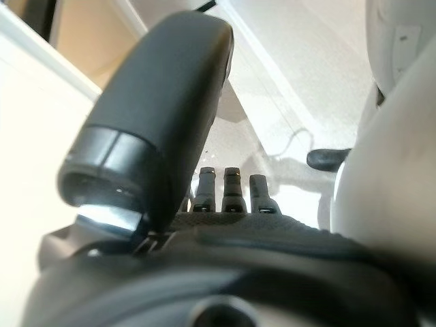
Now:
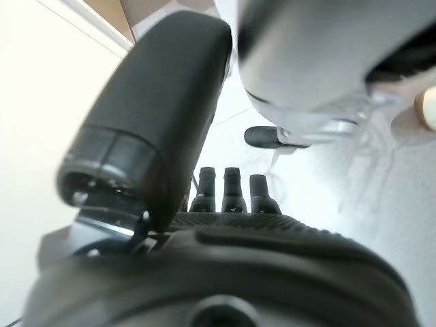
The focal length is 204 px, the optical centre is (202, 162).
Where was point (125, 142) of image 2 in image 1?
moved
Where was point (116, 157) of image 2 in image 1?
moved
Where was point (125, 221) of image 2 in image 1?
moved
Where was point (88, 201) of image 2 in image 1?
on the gripper
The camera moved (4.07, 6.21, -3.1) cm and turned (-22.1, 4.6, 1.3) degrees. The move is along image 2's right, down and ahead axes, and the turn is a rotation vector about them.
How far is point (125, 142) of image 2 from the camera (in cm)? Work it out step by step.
Match in image 1: it moved, so can't triangulate
Depth ~ 5.1 cm
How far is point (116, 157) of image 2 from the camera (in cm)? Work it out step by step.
Match in image 1: it moved, so can't triangulate
Depth ~ 4.9 cm
